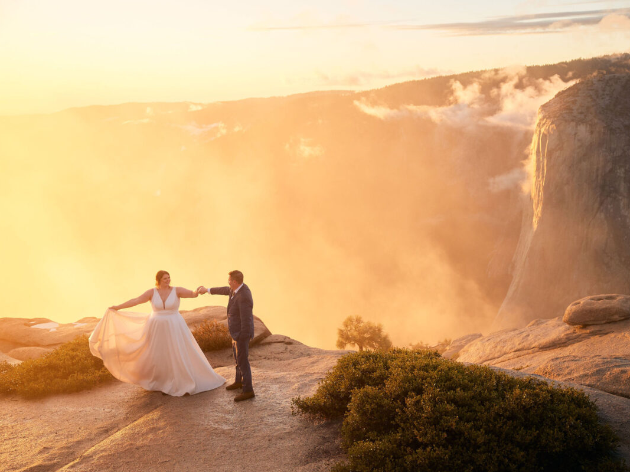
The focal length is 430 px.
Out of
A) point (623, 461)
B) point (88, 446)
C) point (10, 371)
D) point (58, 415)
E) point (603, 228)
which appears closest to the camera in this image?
point (623, 461)

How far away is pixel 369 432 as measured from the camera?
7148 millimetres

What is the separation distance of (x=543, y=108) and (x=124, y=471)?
56.2 m

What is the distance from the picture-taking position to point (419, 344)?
41483 mm

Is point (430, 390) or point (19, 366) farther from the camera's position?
point (19, 366)

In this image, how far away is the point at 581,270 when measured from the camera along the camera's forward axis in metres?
45.1

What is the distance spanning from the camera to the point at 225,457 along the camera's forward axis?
7085mm

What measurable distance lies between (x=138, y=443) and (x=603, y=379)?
9676 millimetres

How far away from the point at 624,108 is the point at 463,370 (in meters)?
51.9

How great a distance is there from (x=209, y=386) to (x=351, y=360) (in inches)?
131

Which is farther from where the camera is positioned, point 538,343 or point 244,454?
point 538,343

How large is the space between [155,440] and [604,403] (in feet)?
26.8

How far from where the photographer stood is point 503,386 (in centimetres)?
785

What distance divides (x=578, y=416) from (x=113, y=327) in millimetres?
9815

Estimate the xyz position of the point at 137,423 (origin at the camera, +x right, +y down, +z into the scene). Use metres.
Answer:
(-3.47, 3.67, 8.42)

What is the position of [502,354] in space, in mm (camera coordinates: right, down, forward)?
(7448, 4722, 17042)

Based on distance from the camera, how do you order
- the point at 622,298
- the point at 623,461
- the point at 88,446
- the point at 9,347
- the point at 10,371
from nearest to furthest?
the point at 623,461
the point at 88,446
the point at 10,371
the point at 622,298
the point at 9,347

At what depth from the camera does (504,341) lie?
1804 centimetres

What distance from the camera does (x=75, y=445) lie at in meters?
7.97

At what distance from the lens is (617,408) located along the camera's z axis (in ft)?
25.2

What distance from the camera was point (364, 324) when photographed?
4045 centimetres

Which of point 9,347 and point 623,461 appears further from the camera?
point 9,347

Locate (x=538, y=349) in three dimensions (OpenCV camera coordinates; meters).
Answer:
(8.42, 4.29, 16.21)
